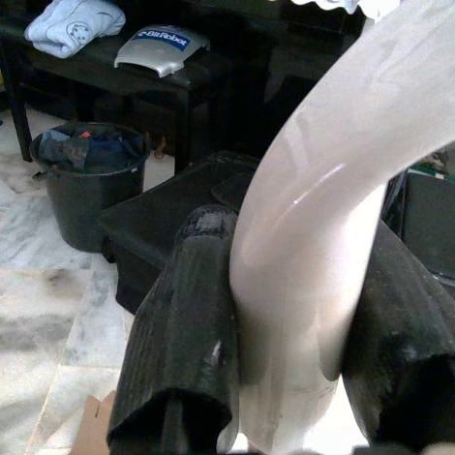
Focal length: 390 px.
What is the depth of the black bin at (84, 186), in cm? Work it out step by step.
True size ≈ 24.7 cm
Edge pixels: (50, 200), (143, 164)
Size in the image = sqrt((143 - 50)^2 + (200 - 164)^2) = 100 px
Depth = focal length * true size / size in the image = 390 * 24.7 / 100 = 96.3 cm
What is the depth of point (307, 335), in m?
0.062
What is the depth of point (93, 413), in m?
0.654
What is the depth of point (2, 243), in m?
1.023
